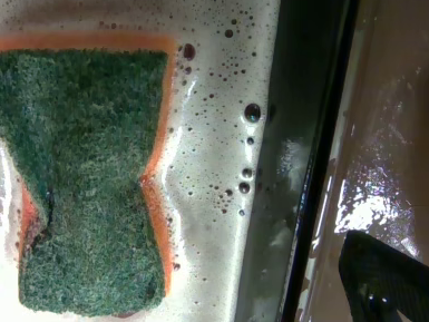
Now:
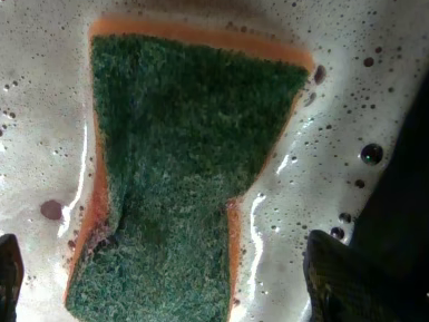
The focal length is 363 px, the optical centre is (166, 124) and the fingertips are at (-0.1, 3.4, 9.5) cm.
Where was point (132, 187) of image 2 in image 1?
[51, 182]
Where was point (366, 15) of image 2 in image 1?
out of view
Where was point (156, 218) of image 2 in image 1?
[73, 206]
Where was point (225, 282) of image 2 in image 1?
[152, 249]
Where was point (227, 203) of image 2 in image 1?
[139, 180]
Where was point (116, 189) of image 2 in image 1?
[34, 188]
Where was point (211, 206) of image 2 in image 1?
[119, 186]
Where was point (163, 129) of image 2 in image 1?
[55, 127]
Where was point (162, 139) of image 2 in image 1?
[57, 136]
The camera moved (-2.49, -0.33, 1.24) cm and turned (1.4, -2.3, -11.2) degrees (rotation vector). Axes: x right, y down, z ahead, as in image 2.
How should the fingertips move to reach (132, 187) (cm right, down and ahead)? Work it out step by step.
Match in image 1: (51, 182)
Lens distortion: small
With the camera's turn undone = (51, 182) rotated by (-1.4, 2.3, 11.2) degrees = (57, 168)
Shift in x = 57 − 132 = -75 px
Pixels from centre = 57 − 166 = -109 px
Depth = (focal length × move right − pixels from centre × move ahead) ÷ shift = (363 × (-2.49) − (-109) × 1.24) ÷ (-75) = (-903.87 − (-135.16)) ÷ (-75) = -768.71 ÷ (-75) = 10.2 cm
Right of the camera = (x − centre x) × depth ÷ focal length = (132 − 166) × 10.2 ÷ 363 = -1.0 cm
Down from the camera = (y − centre y) × depth ÷ focal length = (187 − 124) × 10.2 ÷ 363 = 1.8 cm
Offset = (right, down, depth) − fingertips = (-1.0, 1.8, 10.2) − (-0.1, 3.4, 9.5) = (-0.9, -1.6, 0.7) cm
Would the fingertips close on that exact spot? maybe
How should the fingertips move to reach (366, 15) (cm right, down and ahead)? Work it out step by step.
Match in image 1: out of view, so can't triangulate
Estimated depth ≈ 8.8 cm
Right of the camera = (x − centre x) × depth ÷ focal length = (366 − 166) × 8.8 ÷ 363 = 4.8 cm
Down from the camera = (y − centre y) × depth ÷ focal length = (15 − 124) × 8.8 ÷ 363 = -2.6 cm
Offset = (right, down, depth) − fingertips = (4.8, -2.6, 8.8) − (-0.1, 3.4, 9.5) = (4.9, -6.0, -0.7) cm
Would the fingertips close on that exact spot? no
